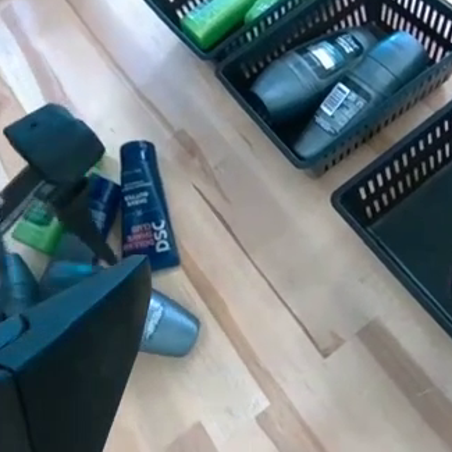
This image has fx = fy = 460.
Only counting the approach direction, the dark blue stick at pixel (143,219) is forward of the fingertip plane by 22.1 cm.
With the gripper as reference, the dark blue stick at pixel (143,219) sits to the left.
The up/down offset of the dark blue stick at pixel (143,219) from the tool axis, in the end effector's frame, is 7.7 cm down.
